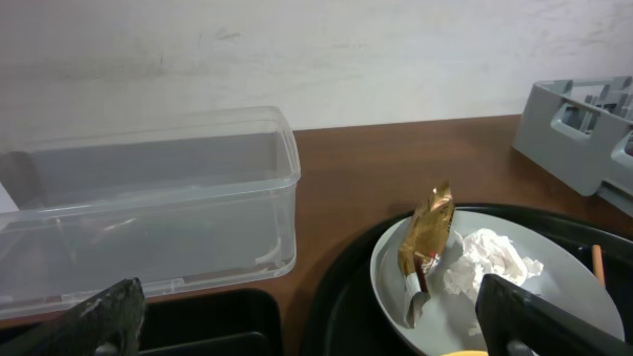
### Would a small rightward shift of the gripper, as seen by the wrist camera, take it away from or toward the wrapper? Return JSON.
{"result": "toward"}

### Which of left or right would make the claim 'the wrapper isn't on the gripper's ___' a lie, judging by the camera view? Return JSON.
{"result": "right"}

